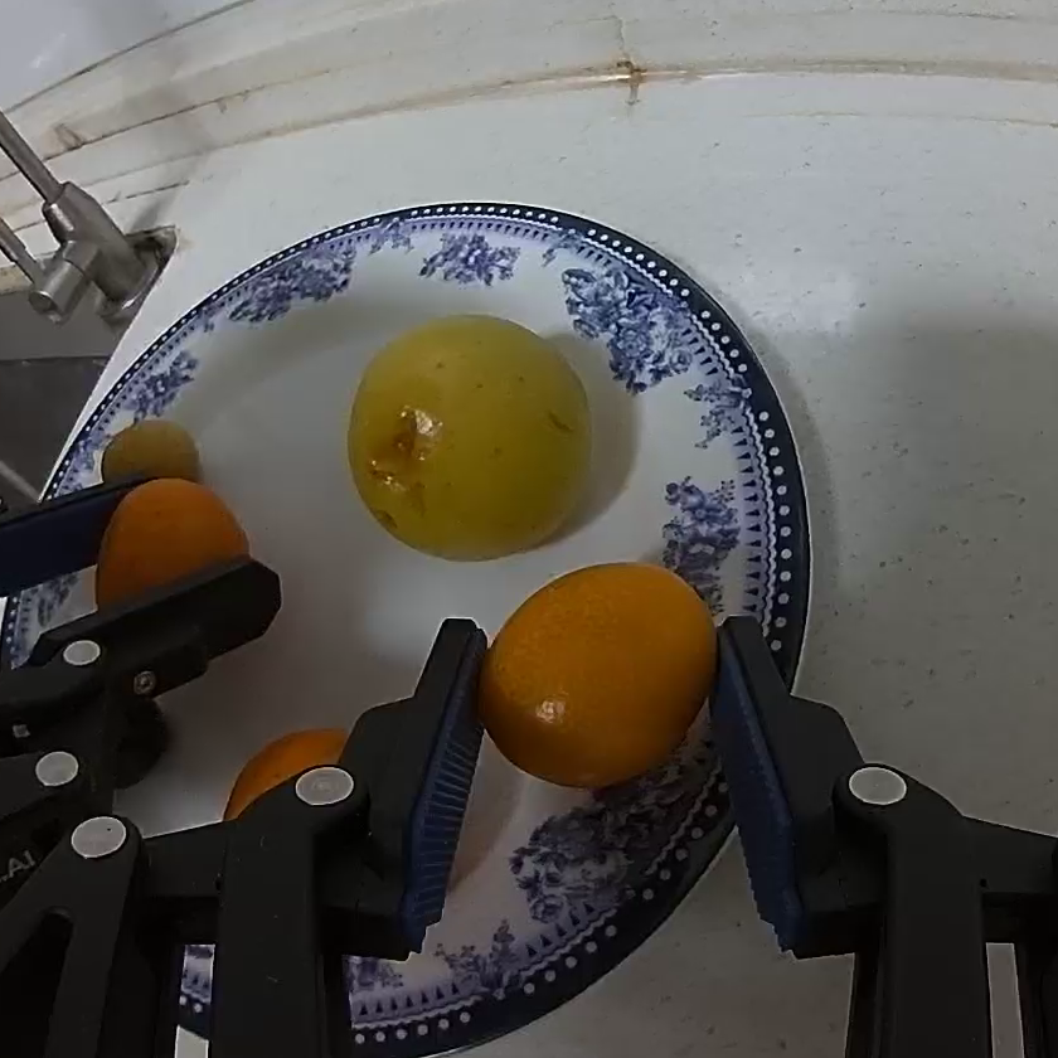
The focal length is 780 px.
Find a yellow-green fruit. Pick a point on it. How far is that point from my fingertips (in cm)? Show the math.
Where the fingertips would meet: at (603, 646), depth ≈ 12.9 cm
Yellow-green fruit: at (470, 431), depth ≈ 13.2 cm
Forward = object depth − fingertip depth = 13.2 − 12.9 = 0.3 cm
Right of the fingertips ≈ -2.3 cm
Down from the fingertips ≈ -3.7 cm
Distance = √(forward² + right² + down²) = √(0.3² + (-2.3)² + (-3.7)²) = 4.4 cm
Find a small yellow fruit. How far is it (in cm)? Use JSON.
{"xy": [155, 447], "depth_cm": 18.5}
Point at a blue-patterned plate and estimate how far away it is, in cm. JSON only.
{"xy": [561, 879], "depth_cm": 11.6}
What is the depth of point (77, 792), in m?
0.082
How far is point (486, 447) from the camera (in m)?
0.132
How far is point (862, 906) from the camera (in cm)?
6.1
